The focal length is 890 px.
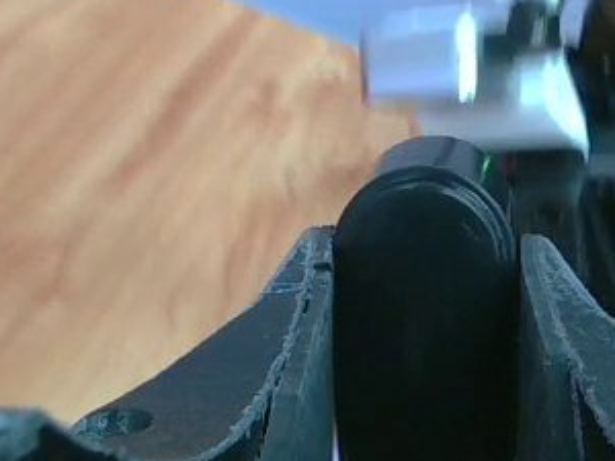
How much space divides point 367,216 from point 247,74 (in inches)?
24.02

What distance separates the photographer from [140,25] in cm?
72.7

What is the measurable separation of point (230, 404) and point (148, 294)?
47.7 centimetres

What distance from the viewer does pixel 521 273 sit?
0.407 feet

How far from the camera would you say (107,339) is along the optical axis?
525 millimetres

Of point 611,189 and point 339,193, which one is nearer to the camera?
point 611,189

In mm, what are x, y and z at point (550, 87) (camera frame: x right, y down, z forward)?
(76, -45, 269)

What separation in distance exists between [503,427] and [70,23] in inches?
25.35

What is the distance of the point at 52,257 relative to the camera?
55.6cm

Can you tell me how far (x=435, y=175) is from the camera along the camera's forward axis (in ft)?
0.406

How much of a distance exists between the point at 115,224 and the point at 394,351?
47.4 cm

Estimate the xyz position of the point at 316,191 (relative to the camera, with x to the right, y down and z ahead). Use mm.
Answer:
(8, -29, 643)

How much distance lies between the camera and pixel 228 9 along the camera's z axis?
0.773m

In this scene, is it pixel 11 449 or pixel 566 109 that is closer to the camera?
pixel 11 449

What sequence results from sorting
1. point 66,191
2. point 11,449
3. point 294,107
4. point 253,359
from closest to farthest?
1. point 11,449
2. point 253,359
3. point 66,191
4. point 294,107

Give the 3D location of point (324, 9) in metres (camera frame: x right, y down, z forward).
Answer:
(0.018, -0.210, 0.834)

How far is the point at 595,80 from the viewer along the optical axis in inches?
13.38

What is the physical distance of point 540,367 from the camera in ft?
0.327

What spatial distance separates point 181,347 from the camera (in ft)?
1.747

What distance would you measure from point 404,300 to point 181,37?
637mm

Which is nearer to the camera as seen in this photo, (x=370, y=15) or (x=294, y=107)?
(x=294, y=107)

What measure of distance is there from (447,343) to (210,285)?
447mm

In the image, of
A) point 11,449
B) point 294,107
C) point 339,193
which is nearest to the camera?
point 11,449
